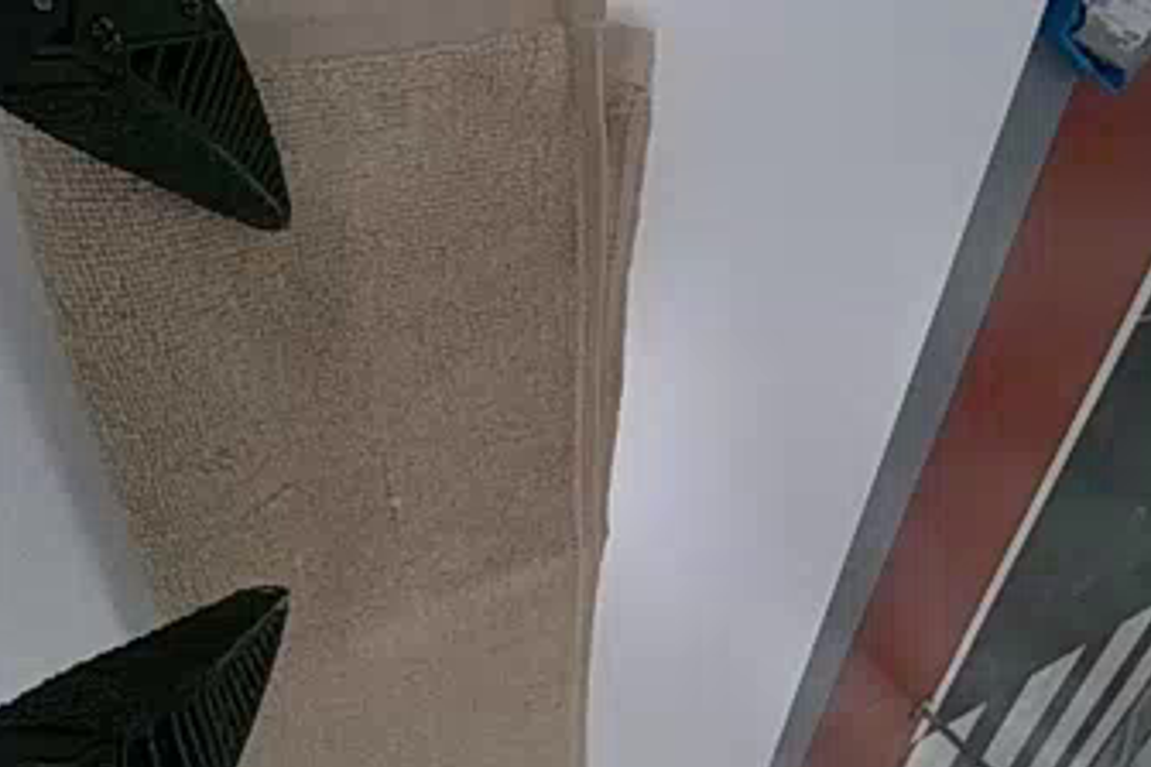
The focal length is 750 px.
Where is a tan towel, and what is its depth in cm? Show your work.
Location: (351, 371)
Endpoints: (97, 422), (614, 422)
Size in the image = 614 - 97 = 517 px
Actual size ~ 17.8 cm
Depth = focal length * actual size / size in the image = 750 * 17.8 / 517 = 25.8 cm
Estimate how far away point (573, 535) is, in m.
0.324
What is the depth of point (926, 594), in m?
2.648
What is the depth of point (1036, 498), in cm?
274.5
